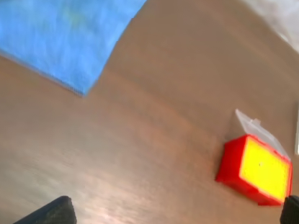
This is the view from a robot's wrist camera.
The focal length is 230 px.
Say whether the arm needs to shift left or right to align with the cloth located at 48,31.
left

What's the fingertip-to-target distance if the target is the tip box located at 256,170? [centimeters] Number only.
33.1

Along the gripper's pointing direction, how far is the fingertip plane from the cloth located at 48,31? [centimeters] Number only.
28.1

